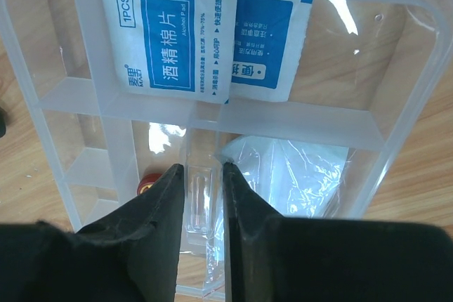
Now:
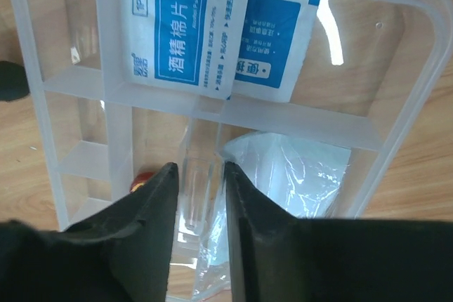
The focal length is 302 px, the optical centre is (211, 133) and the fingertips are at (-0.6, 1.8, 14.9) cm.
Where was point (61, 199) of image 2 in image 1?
[72, 207]
